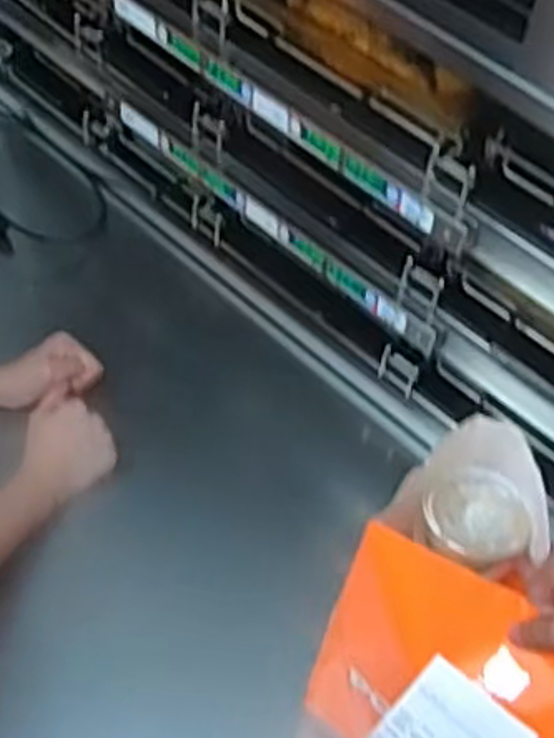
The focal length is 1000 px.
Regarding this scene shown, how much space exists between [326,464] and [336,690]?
40.5 cm

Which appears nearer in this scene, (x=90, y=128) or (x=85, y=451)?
(x=85, y=451)

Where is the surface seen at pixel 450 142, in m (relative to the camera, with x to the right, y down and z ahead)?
(0.133, -0.172, 0.787)

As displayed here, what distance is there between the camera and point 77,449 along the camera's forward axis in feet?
2.915

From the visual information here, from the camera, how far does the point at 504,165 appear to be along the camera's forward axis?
78.2cm

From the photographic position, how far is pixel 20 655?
0.815 metres

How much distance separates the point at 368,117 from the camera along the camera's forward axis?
817 mm

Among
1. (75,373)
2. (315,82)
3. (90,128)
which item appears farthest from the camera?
(90,128)

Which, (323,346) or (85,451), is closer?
(85,451)

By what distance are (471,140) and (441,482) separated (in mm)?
284

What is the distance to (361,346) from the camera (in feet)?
3.231

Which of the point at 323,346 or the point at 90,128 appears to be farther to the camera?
the point at 90,128

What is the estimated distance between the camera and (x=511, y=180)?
2.558ft

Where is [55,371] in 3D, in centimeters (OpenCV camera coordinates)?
(-20.8, 0.4, 94.1)

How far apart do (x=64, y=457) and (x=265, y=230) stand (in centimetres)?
28.9

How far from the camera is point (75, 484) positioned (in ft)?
2.900

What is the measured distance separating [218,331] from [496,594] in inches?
23.34

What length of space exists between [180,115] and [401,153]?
11.14 inches

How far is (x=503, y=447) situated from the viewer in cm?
67.6

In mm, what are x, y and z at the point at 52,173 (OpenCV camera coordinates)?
(-291, -250, 1323)

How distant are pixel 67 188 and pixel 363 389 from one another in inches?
21.37

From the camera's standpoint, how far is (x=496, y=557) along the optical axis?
0.648 metres

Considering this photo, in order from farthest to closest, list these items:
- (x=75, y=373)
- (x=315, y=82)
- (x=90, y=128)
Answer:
(x=90, y=128), (x=75, y=373), (x=315, y=82)
